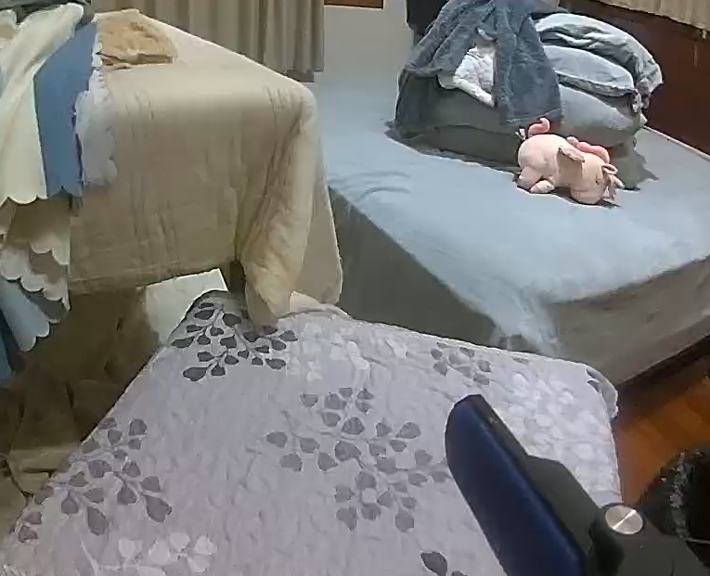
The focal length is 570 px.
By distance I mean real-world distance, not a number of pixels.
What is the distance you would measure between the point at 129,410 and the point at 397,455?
30.0cm

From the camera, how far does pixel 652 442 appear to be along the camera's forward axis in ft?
4.467

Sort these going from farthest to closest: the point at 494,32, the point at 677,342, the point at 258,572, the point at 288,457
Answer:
the point at 494,32, the point at 677,342, the point at 288,457, the point at 258,572

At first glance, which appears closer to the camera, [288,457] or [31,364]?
[288,457]

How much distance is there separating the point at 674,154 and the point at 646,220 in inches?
37.37

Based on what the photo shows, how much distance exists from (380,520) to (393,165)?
117.5 cm

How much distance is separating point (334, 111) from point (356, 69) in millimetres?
1089

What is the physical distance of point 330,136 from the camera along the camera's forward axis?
1.745m

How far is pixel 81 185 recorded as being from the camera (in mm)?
552

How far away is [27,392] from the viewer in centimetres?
118.4

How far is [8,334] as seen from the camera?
588mm

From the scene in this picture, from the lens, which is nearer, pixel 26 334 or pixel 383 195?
pixel 26 334

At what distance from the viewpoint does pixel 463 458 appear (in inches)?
4.64

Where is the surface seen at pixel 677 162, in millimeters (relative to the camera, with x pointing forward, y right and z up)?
(1997, 1337, 452)

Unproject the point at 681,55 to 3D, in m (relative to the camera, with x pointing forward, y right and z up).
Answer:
(2.313, 1.692, 1.057)

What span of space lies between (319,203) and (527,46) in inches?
43.36

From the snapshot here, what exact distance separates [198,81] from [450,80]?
1108mm

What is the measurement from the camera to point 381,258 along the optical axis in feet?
4.114

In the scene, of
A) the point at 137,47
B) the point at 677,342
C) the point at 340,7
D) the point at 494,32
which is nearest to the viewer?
the point at 137,47

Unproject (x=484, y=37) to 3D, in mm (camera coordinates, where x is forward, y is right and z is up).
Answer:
(1581, 423, 734)

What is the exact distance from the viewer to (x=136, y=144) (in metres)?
0.644

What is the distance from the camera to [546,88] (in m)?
1.580

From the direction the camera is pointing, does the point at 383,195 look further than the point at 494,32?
No
